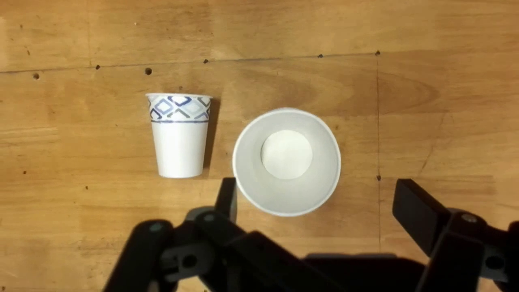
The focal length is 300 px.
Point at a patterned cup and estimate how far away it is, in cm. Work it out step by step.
Pixel: (179, 110)
Opposite edges: (179, 93), (179, 177)
Size in pixels = 177 - 93 = 84 px
Real size ≈ 9.5 cm
Distance = focal length · real size / size in pixels = 300 · 9.5 / 84 = 33.9 cm
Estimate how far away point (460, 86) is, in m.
0.360
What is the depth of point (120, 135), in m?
0.396
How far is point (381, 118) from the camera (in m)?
0.369
